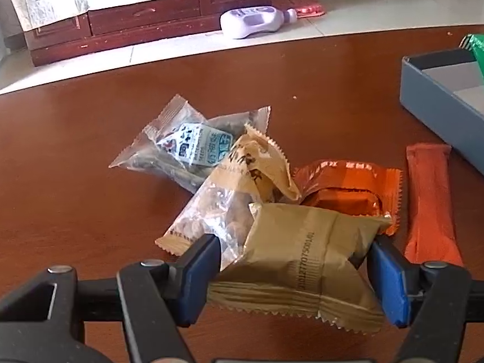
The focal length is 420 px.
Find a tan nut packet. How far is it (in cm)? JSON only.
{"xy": [300, 261], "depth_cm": 12.7}
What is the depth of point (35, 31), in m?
1.60
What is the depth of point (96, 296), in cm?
8.9
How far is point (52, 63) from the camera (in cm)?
169.9
